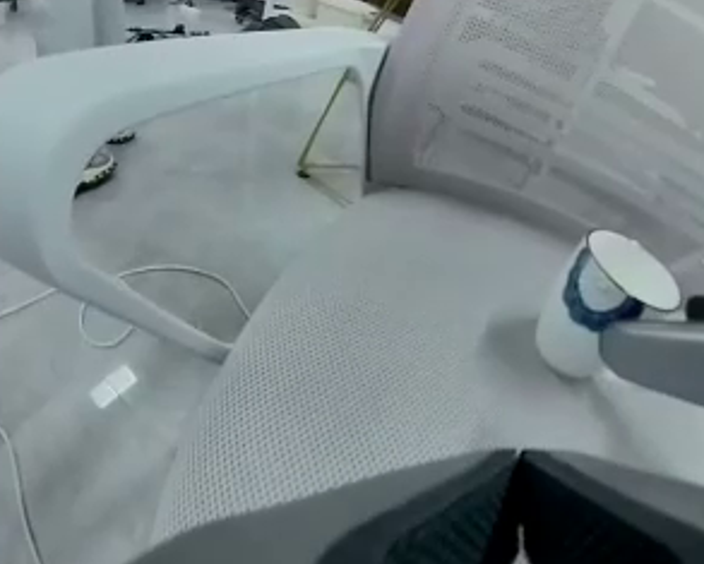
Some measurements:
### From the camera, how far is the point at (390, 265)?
11.1 inches

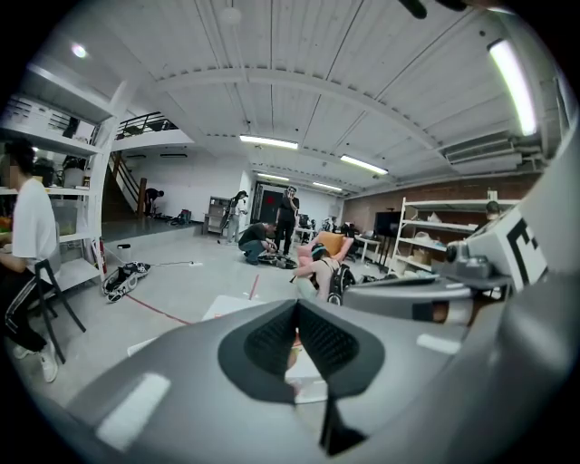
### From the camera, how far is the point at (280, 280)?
81.2 inches

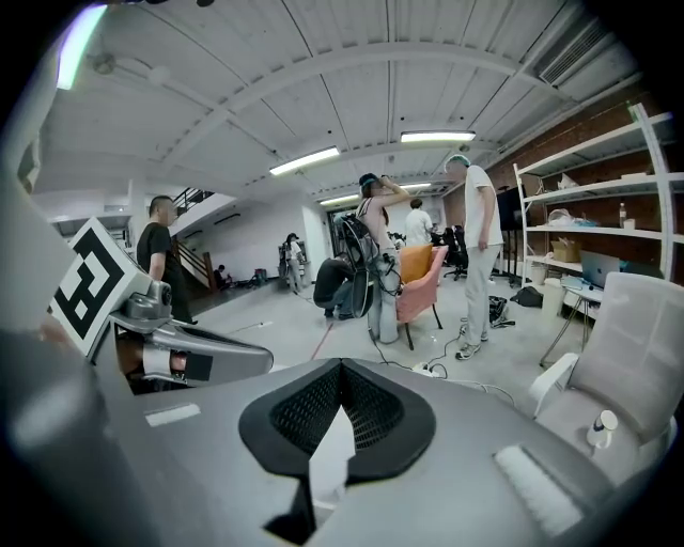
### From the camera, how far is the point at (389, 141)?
93.5 inches

